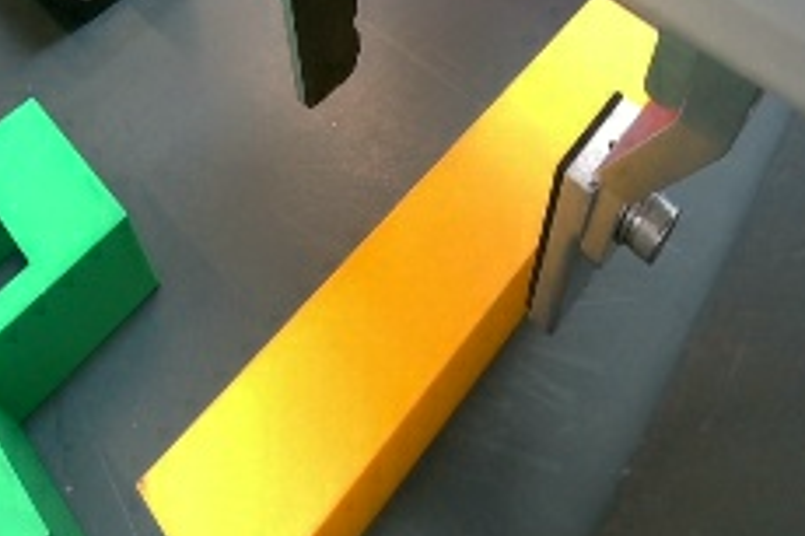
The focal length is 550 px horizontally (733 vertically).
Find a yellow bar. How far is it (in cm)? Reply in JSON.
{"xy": [260, 499], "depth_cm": 12.7}
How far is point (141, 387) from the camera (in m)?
0.179
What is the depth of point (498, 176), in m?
0.168
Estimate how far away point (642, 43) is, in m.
0.194
